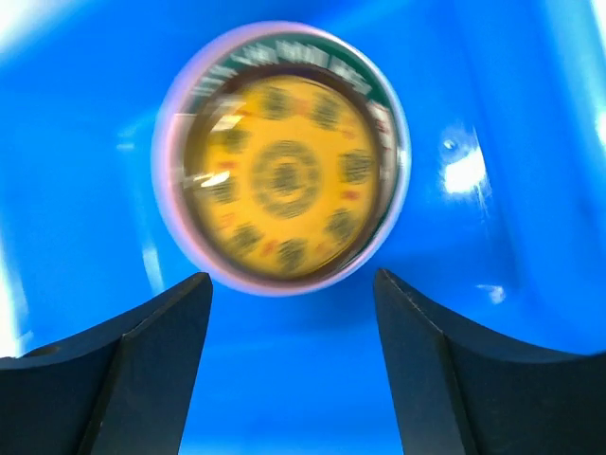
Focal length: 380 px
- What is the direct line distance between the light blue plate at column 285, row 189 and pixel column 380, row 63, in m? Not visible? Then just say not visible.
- not visible
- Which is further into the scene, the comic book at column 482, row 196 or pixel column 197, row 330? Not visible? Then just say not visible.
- not visible
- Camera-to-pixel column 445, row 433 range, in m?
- Roughly 0.075 meters
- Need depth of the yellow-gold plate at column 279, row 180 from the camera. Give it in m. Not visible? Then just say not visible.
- Roughly 0.283 meters
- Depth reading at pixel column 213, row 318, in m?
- Roughly 0.369 meters
